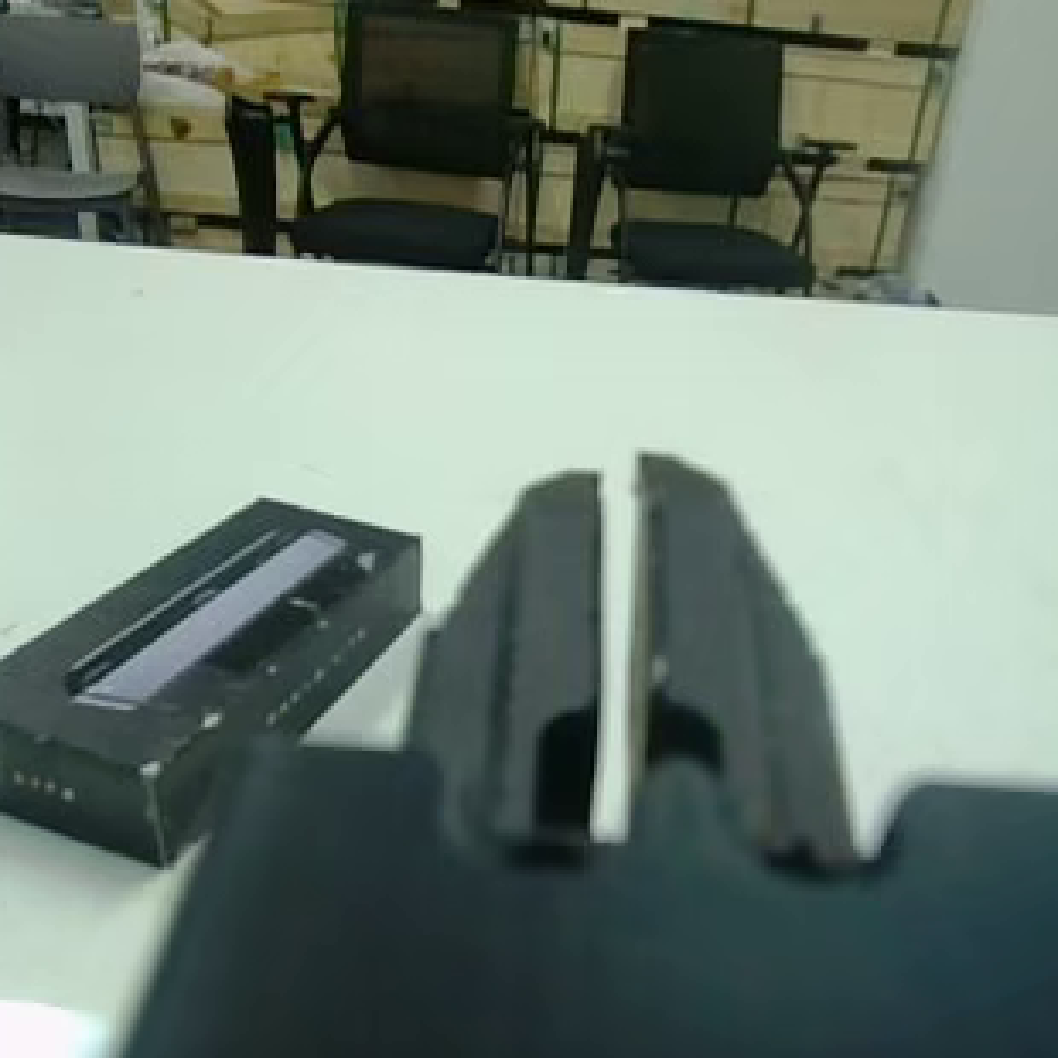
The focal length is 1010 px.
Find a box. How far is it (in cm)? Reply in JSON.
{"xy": [97, 735], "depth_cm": 19.9}
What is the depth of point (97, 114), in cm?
199.1
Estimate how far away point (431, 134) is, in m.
2.008
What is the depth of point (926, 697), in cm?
27.9
